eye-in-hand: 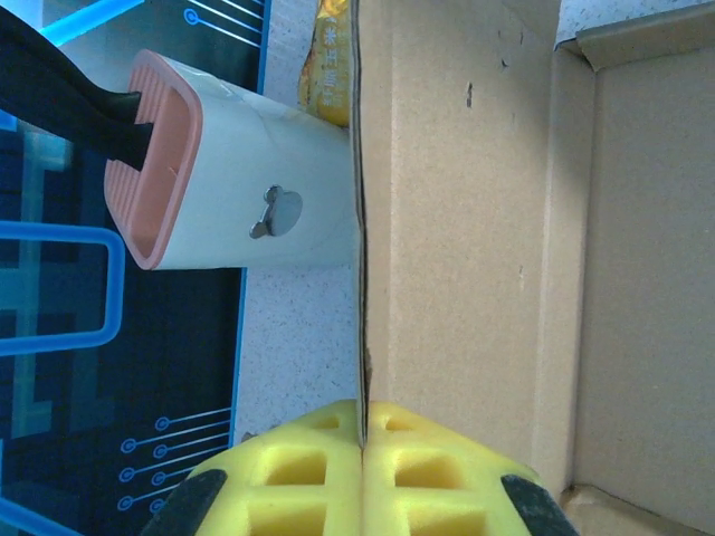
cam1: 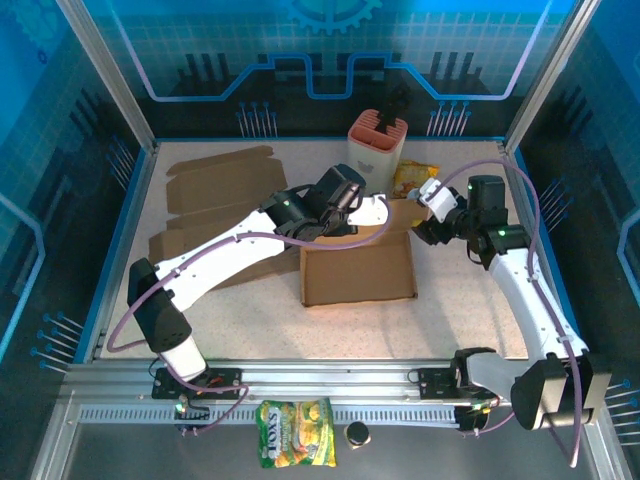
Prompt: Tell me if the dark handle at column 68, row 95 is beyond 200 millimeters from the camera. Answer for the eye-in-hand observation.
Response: Yes.

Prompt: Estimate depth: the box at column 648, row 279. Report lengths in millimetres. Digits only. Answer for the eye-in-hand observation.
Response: 254

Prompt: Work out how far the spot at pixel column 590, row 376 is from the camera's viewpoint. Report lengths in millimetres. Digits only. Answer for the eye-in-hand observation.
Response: 280

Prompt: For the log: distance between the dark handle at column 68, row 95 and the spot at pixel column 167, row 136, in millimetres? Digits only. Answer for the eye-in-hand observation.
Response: 59

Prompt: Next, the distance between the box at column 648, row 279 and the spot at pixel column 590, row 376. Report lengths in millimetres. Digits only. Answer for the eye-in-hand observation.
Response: 72

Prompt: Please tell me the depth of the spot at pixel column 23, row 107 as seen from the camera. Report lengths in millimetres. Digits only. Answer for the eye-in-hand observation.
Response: 248

